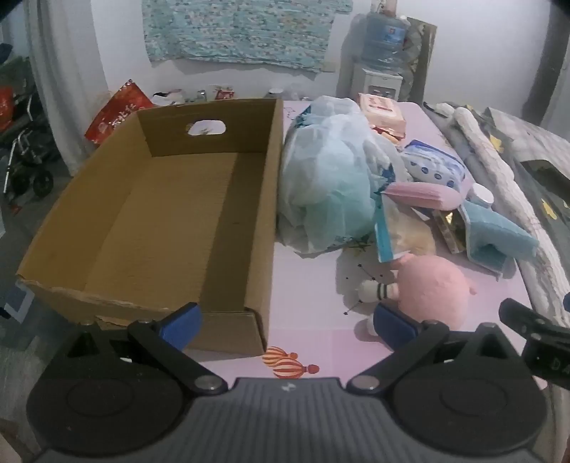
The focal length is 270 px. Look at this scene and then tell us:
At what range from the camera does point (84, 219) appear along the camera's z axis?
0.31 m

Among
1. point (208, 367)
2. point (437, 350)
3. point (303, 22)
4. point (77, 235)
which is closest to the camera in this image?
point (437, 350)

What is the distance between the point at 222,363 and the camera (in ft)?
0.84

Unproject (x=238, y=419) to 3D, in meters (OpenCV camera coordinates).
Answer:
(-0.010, 0.036, 0.046)

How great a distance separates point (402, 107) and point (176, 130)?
0.61 metres

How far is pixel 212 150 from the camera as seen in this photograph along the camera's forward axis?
48.2cm

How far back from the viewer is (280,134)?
1.113 feet

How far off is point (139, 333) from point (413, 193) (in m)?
0.32

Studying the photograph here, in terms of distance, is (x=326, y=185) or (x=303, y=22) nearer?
(x=326, y=185)

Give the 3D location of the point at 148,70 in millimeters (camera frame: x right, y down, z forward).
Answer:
(-1001, -1245, 1415)

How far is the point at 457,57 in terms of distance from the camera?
123.1 centimetres

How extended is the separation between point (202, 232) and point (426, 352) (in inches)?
13.54

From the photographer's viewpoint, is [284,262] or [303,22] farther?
[303,22]

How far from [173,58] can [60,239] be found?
1834 mm

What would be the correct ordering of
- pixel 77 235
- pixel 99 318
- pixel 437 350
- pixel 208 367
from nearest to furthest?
pixel 437 350 → pixel 99 318 → pixel 208 367 → pixel 77 235

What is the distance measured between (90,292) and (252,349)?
0.837 ft

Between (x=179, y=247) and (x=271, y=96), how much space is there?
5.453 feet

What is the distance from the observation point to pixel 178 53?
139.6 cm

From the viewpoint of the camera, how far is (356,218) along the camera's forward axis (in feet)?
1.03

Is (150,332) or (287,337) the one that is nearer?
(150,332)

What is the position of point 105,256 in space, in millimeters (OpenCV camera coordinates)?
(-279, 19, 338)

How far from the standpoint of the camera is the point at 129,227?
373 mm

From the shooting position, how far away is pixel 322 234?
0.32 m
